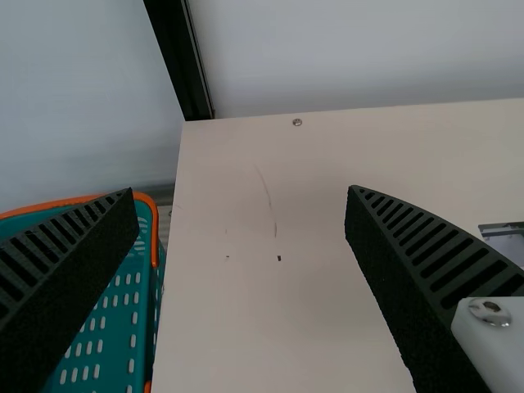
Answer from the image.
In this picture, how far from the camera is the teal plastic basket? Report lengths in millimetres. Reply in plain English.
519 millimetres, roughly.

